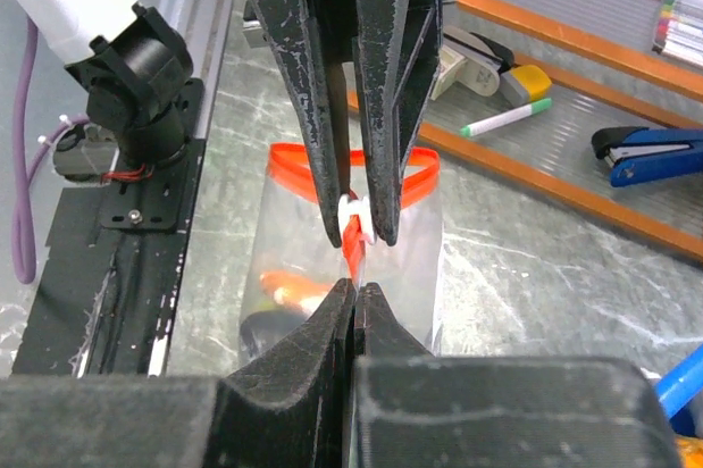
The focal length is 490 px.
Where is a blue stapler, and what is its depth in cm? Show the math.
Pixel: (646, 153)
Endpoints: (664, 128), (664, 177)
Apparent size = 177 − 128 = 49 px
True size ≈ 5.4 cm
Depth = focal length × true size / apparent size = 490 × 5.4 / 49 = 54.0 cm
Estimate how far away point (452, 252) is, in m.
0.485
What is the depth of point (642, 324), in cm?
46.4
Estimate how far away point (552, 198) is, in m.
0.529
